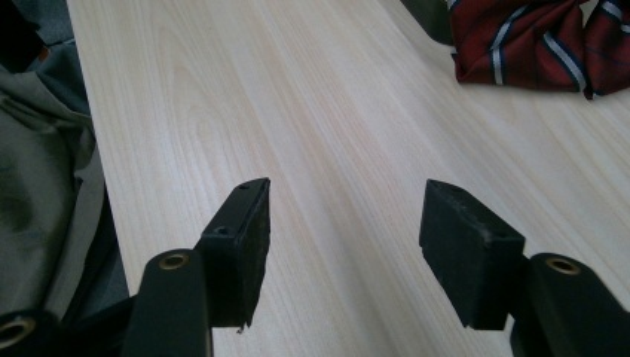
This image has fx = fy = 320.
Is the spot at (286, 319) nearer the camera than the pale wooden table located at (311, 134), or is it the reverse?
I'd say the spot at (286, 319).

